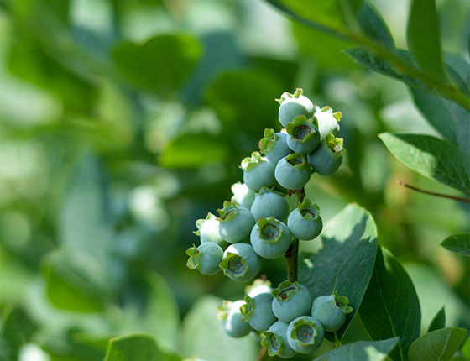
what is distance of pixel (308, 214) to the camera 23.9 cm
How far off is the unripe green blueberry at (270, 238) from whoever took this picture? 24.1 cm
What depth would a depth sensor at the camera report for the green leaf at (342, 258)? 25.7 cm
